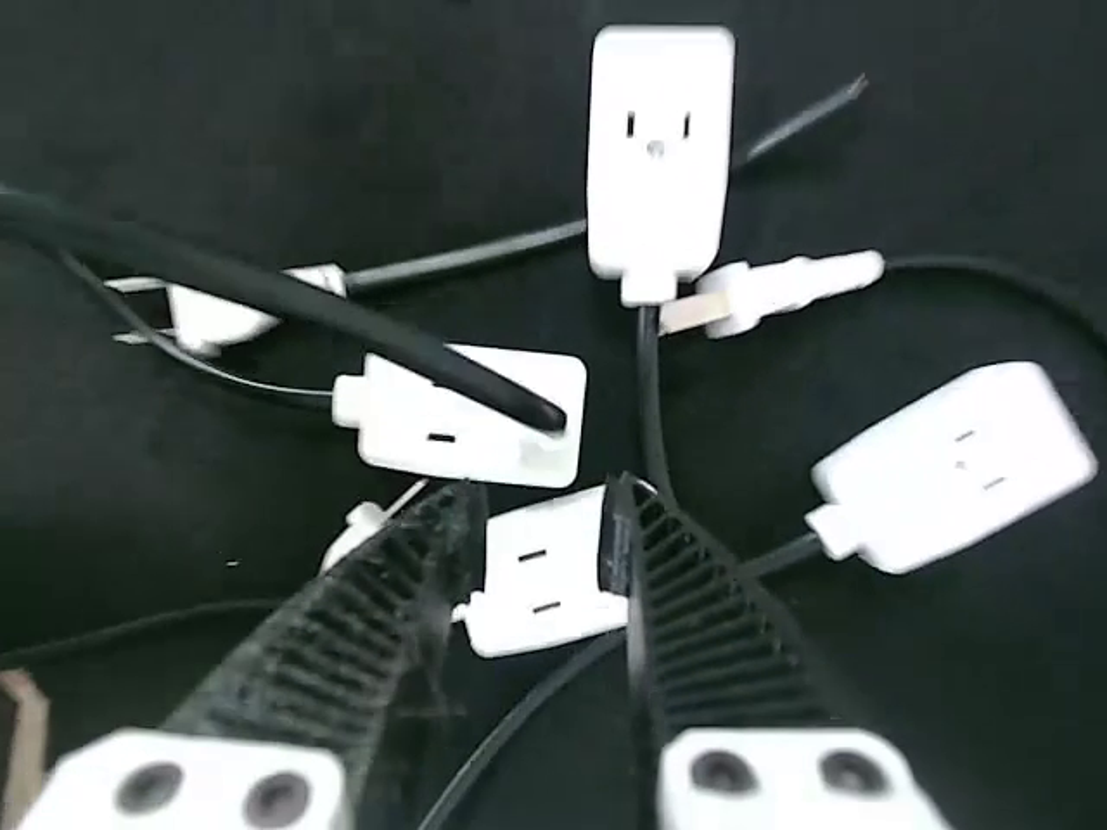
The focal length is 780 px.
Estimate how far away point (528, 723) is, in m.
0.190
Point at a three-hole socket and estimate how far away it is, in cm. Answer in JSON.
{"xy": [658, 149], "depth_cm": 16.9}
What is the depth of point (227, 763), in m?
0.074
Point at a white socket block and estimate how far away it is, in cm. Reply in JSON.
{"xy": [538, 581], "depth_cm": 17.0}
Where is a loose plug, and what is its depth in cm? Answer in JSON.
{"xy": [768, 287], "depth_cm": 17.2}
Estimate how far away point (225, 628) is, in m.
0.192
